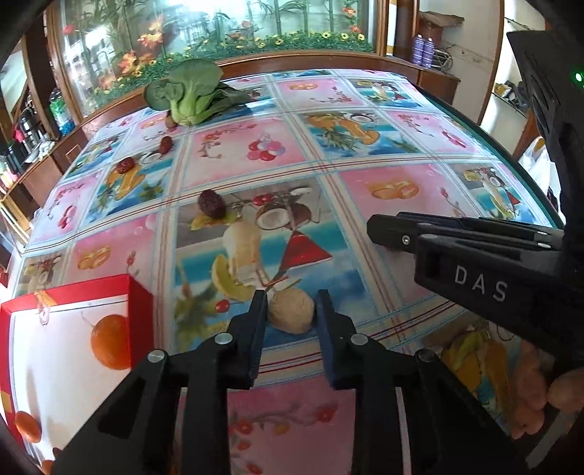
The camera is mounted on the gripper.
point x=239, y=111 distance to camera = 297 mm
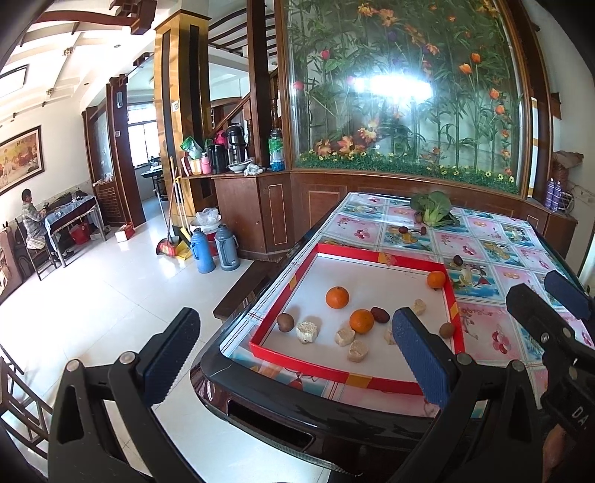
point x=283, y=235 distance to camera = 1809 mm
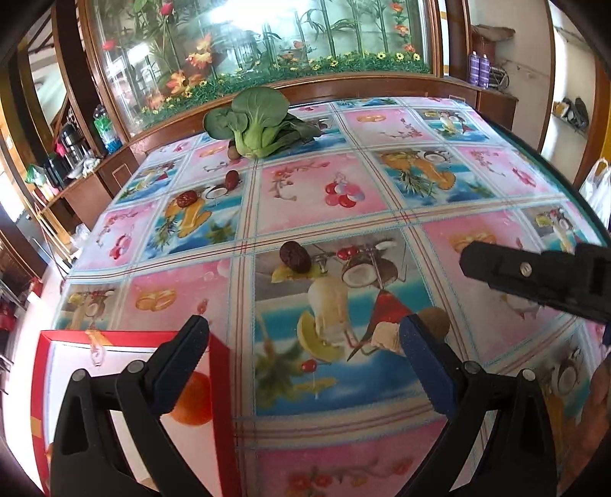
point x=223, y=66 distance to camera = 840 mm
